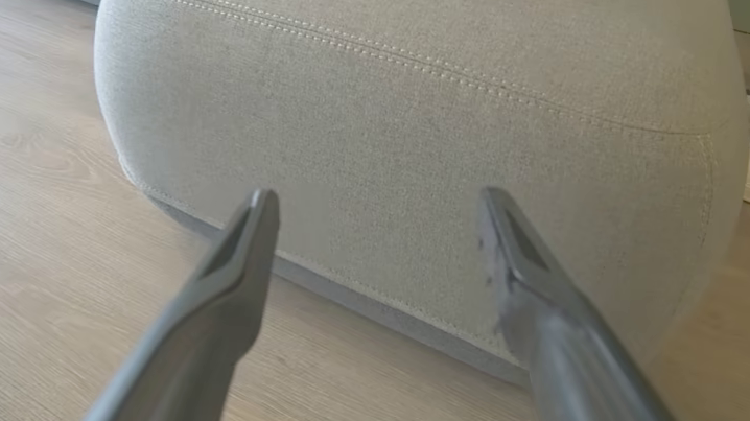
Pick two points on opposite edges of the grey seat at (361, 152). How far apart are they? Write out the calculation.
Real size ≈ 55.3 cm
Edges: (142, 189), (739, 89)
Size in pixels = √((739 - 142)² + (189 - 89)²) = 605 px
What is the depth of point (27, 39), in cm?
101.9
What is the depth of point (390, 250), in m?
0.42
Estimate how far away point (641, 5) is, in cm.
40.7
